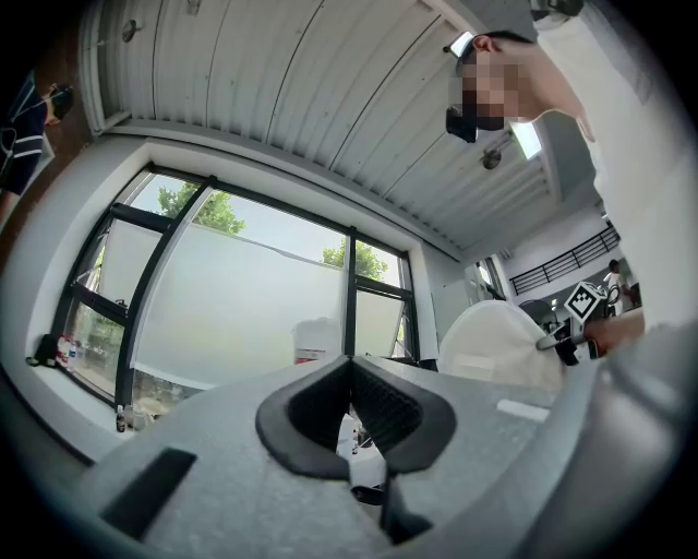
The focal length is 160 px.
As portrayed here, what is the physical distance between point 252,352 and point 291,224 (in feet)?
4.26

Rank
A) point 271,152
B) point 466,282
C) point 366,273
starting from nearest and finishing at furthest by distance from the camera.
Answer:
point 271,152 → point 466,282 → point 366,273

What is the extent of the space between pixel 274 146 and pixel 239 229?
95.0 centimetres

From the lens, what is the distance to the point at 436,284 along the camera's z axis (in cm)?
203.2

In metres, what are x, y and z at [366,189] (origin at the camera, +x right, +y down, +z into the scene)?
(0.216, -1.052, 1.871)

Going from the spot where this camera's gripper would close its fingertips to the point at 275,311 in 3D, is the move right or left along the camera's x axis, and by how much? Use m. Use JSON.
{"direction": "left", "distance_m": 0.623}

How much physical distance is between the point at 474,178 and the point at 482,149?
391 millimetres

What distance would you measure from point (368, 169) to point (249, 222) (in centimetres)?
138.0

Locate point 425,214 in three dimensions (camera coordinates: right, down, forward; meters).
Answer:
(1.092, -0.871, 2.149)

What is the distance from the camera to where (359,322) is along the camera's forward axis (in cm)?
172.0

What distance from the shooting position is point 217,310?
41.59 inches

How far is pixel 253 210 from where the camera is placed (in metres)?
1.52

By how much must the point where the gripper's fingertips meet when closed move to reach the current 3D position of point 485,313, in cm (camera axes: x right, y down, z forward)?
(34.5, 4.6, 23.9)

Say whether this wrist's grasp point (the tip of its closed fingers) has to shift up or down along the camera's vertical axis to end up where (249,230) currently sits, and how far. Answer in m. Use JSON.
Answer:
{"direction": "up", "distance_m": 0.485}

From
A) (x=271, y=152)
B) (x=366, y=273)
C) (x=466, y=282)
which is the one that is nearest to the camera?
(x=271, y=152)

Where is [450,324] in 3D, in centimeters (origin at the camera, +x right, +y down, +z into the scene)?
(106.2, 51.5, 152.6)

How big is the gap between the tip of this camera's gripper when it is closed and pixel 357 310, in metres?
1.67

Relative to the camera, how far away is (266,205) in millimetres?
1604

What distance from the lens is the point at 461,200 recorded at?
1.85 m

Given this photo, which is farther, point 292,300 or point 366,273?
point 366,273

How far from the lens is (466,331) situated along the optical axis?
363 millimetres

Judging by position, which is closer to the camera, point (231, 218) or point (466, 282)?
point (231, 218)

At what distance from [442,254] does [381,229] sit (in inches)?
48.59

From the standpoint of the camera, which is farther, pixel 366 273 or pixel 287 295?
pixel 366 273

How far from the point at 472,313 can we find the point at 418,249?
6.745 feet

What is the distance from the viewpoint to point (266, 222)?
5.089ft

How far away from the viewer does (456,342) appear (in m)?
0.37
